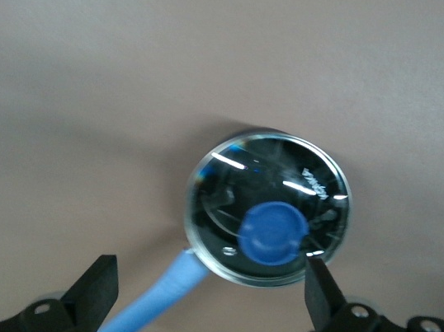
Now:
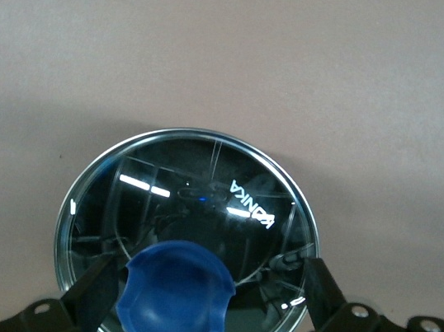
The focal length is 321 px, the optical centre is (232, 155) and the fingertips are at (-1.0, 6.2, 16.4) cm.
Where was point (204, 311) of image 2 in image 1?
[285, 242]
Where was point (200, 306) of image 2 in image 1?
[284, 239]
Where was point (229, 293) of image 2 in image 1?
[304, 236]
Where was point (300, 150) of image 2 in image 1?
[339, 148]
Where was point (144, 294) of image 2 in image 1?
[253, 230]
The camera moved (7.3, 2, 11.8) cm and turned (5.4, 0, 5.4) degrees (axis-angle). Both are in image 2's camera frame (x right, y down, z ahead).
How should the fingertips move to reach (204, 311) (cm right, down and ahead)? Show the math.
In image 1: (285, 242)
Lens distortion: small
Without the rotation = (285, 242) rotated by (-5.4, 0, -5.4) degrees = (296, 270)
Parallax in x = 296 - 204 = 92 px
Pixels from centre = 296 - 232 = 64 px
Depth = (focal length * move right - pixels from centre * move ahead) / parallax = (321 * 7.3 - 64 * 11.8) / 92 = (2343.3 - 755.2) / 92 = 1588.1 / 92 = 17.3 cm
Right of the camera = (x - centre x) * depth / focal length = (204 - 232) * 17.3 / 321 = -1.5 cm
Down from the camera = (y - centre y) * depth / focal length = (311 - 155) * 17.3 / 321 = 8.4 cm
From the fingertips = (right, down, depth) - fingertips = (-1.5, 8.4, 17.3) - (-1.0, 6.2, 16.4) = (-0.5, 2.2, 0.9) cm
Between the fingers? no
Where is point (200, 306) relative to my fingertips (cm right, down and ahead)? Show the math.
In image 1: (284, 239)
Lens distortion: small
Without the rotation = (284, 239) rotated by (-5.4, 0, -5.4) degrees = (295, 267)
Parallax in x = 295 - 200 = 95 px
Pixels from centre = 295 - 232 = 63 px
Depth = (focal length * move right - pixels from centre * move ahead) / parallax = (321 * 7.3 - 63 * 11.8) / 95 = (2343.3 - 743.4) / 95 = 1599.9 / 95 = 16.8 cm
Right of the camera = (x - centre x) * depth / focal length = (200 - 232) * 16.8 / 321 = -1.7 cm
Down from the camera = (y - centre y) * depth / focal length = (306 - 155) * 16.8 / 321 = 7.9 cm
From the fingertips = (right, down, depth) - fingertips = (-1.7, 7.9, 16.8) - (-1.0, 6.2, 16.4) = (-0.7, 1.7, 0.4) cm
Between the fingers? maybe
